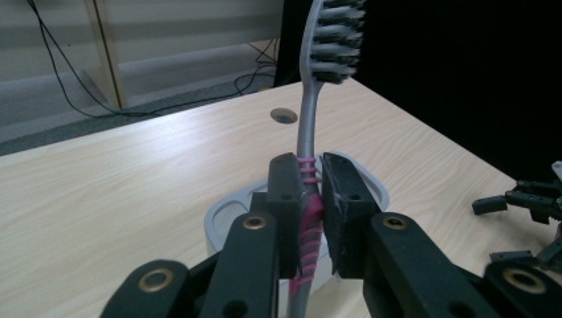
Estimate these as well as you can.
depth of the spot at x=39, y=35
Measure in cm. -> 105.9
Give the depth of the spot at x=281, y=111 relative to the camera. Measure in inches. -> 20.2
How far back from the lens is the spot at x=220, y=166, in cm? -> 39.3
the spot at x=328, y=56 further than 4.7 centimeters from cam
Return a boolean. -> true
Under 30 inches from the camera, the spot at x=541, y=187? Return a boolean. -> true
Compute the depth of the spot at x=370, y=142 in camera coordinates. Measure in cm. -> 48.9
